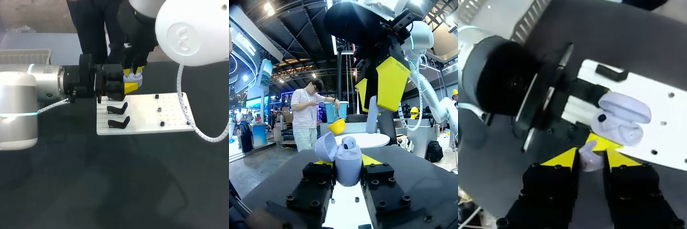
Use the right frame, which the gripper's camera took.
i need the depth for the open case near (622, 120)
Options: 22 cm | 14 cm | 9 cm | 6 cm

14 cm

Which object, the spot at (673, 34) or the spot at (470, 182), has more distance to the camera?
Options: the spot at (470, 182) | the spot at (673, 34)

the spot at (470, 182)

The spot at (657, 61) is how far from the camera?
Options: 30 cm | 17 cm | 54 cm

30 cm

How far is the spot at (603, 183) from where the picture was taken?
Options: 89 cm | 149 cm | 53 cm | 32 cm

32 cm

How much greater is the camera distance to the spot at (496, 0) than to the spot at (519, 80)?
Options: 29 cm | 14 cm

29 cm

